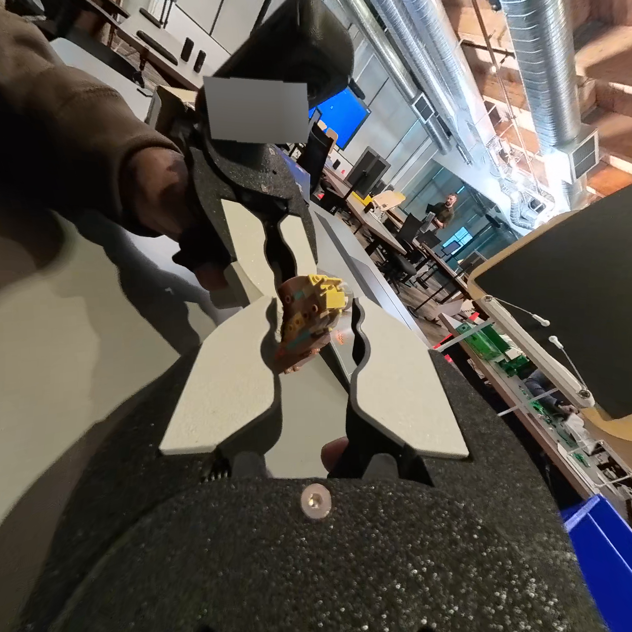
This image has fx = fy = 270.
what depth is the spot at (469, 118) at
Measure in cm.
492.1 centimeters.

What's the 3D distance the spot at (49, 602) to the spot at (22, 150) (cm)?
27.9 centimeters.

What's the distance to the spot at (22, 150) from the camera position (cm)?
19.1 centimeters.

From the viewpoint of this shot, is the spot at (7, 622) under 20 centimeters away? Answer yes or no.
Yes.

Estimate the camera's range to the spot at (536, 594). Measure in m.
0.040 meters.

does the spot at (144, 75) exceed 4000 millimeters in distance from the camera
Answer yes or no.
No.

